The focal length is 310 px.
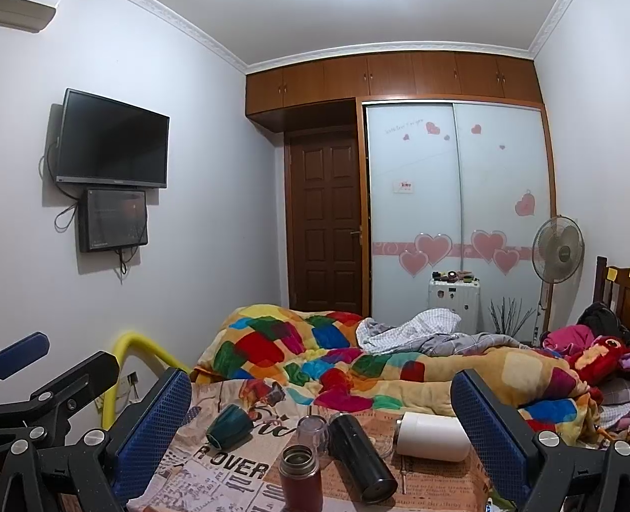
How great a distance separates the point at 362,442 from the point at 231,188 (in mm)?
2315

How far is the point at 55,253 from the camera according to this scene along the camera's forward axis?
100.2cm

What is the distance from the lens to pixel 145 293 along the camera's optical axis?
1.547 m

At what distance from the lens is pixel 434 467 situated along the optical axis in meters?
0.430

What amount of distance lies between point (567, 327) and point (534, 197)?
121.6 cm

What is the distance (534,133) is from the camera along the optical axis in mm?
1878

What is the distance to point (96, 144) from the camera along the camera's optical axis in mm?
1127

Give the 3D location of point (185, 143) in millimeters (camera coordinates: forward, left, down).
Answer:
(1863, 863, -770)

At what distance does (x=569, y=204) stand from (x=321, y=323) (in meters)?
1.938

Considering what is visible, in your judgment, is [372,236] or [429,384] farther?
[372,236]

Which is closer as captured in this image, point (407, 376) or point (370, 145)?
point (407, 376)

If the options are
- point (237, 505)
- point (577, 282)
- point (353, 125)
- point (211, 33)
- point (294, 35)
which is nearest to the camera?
point (237, 505)

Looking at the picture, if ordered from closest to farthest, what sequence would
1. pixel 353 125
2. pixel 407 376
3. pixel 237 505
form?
pixel 237 505
pixel 407 376
pixel 353 125

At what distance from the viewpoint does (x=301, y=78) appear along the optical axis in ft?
7.928

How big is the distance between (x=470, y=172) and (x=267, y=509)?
2.389m

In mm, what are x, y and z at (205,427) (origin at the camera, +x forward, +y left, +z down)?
(750, 316, 484)

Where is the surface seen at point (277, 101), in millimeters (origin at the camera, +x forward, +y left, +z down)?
(2504, 329, -1384)

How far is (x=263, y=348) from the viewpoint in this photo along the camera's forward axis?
1.042 meters

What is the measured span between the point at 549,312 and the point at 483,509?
223.0 cm

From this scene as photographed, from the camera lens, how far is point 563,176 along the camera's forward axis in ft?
5.566

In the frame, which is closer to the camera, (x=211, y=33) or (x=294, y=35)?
(x=211, y=33)

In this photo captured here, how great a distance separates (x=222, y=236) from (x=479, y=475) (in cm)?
225.0

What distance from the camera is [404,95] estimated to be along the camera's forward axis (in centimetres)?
217.0
